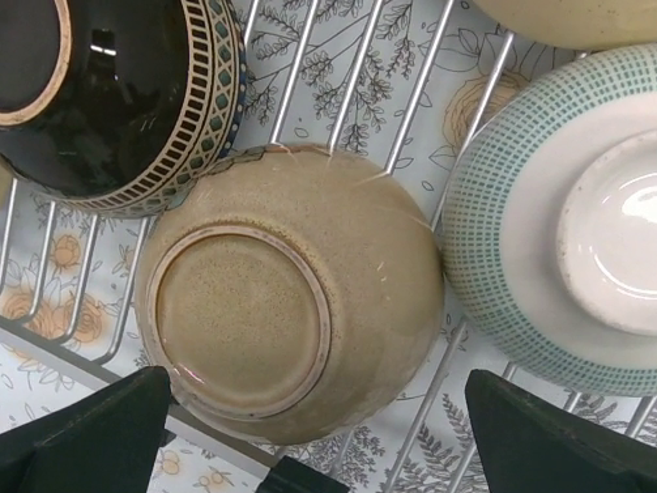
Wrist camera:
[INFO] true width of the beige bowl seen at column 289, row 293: 10.4 centimeters
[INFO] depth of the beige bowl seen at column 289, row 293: 14.5 centimeters
